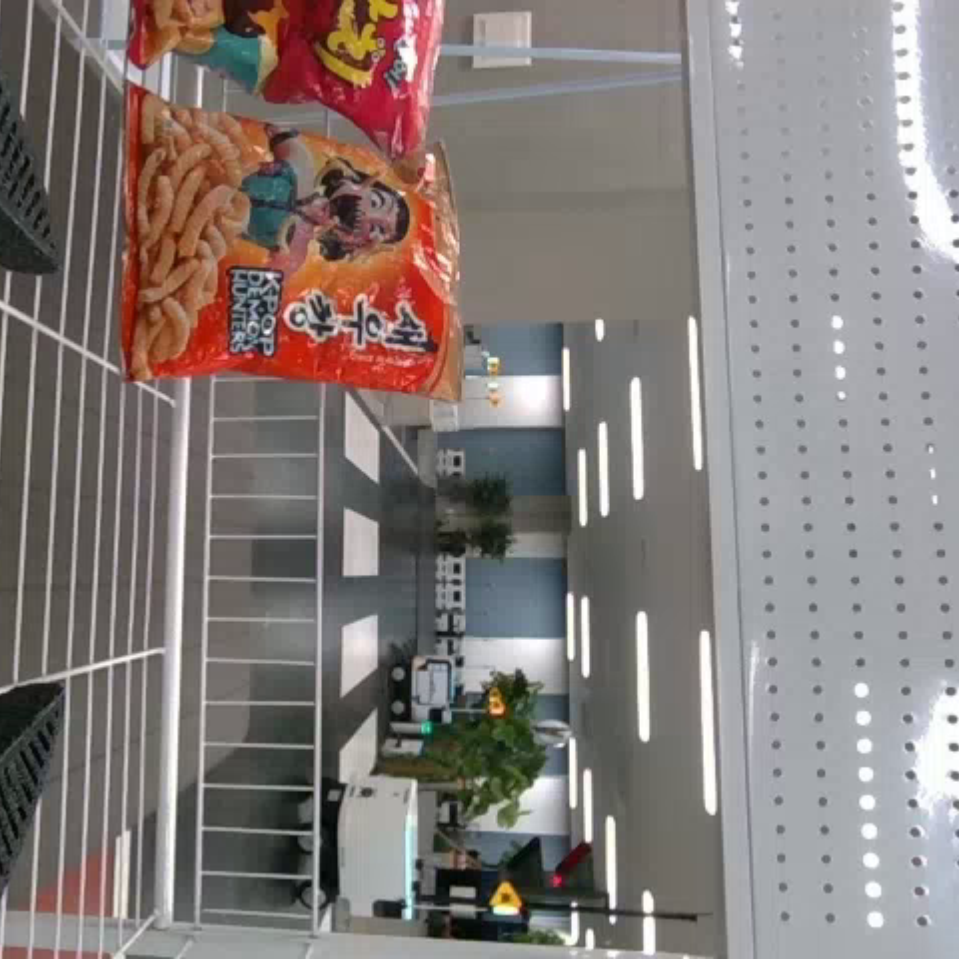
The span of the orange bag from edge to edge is twenty centimetres.
